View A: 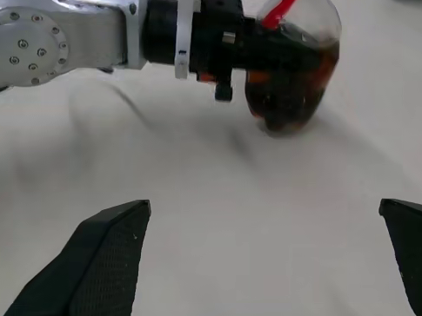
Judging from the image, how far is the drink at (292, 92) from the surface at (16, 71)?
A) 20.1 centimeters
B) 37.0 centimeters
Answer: A)
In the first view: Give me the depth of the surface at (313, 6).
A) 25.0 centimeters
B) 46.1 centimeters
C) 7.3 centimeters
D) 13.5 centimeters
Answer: A)
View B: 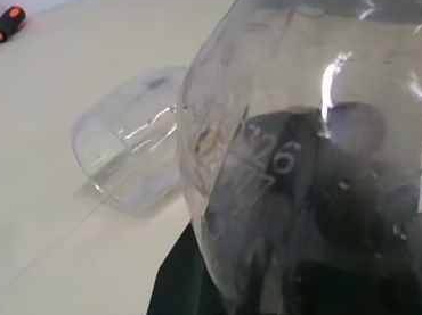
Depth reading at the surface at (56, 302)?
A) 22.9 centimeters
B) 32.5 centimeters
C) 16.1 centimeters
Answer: A)
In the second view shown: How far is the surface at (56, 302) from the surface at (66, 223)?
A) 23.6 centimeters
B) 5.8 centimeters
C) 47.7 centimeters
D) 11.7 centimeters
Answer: B)
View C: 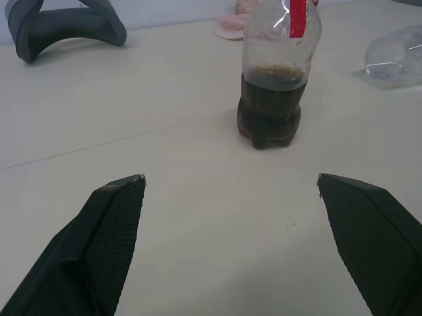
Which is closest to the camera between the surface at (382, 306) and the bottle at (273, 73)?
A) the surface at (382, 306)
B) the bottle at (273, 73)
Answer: A)
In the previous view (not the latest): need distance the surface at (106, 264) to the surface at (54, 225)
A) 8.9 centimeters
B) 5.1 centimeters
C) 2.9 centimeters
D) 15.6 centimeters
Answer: B)
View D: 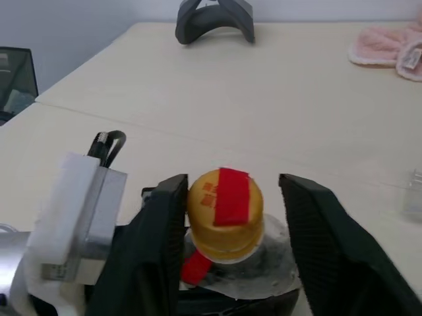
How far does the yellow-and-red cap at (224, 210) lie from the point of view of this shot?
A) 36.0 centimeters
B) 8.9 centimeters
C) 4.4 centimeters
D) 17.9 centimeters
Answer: B)
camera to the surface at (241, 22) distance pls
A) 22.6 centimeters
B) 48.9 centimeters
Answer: B)
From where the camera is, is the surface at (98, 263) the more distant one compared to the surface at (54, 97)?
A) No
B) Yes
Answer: A)
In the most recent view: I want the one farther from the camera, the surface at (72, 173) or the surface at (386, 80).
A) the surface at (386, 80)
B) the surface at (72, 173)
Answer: A)
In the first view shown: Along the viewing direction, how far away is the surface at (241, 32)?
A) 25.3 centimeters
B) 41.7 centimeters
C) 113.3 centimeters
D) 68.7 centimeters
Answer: A)
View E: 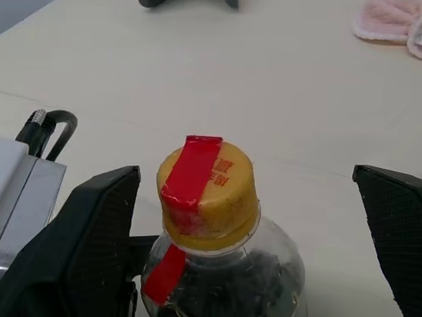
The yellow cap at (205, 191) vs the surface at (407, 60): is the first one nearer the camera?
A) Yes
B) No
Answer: A)
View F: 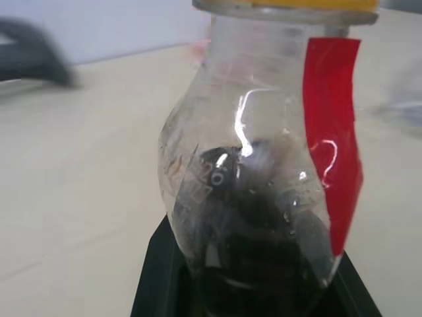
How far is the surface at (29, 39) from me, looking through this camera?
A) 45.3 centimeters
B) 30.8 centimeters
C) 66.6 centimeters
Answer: B)
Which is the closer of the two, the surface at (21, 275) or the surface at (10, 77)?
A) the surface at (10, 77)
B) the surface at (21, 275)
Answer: B)
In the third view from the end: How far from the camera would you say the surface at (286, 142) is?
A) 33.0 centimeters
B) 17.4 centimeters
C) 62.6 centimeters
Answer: A)
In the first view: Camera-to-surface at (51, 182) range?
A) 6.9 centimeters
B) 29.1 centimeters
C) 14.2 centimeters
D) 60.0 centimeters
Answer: B)
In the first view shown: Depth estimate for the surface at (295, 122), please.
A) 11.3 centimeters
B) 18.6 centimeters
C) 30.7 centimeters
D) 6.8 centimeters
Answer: C)
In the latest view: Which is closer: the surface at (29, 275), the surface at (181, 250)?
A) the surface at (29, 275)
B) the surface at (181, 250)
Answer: B)
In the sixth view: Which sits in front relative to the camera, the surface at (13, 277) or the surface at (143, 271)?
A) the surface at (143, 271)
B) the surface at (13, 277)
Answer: A)
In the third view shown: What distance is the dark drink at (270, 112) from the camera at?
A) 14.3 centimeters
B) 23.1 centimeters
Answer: B)
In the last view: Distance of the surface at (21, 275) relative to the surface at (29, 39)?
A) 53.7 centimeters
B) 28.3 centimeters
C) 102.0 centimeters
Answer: B)
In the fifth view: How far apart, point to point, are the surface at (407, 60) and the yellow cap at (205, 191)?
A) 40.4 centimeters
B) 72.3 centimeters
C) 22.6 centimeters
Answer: A)
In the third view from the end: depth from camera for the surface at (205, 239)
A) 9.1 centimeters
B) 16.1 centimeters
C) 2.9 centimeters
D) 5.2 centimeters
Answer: A)
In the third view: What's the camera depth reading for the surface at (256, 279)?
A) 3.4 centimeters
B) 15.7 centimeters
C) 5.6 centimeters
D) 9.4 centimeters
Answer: B)
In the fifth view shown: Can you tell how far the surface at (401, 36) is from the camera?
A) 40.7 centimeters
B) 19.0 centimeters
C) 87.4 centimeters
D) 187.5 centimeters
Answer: A)
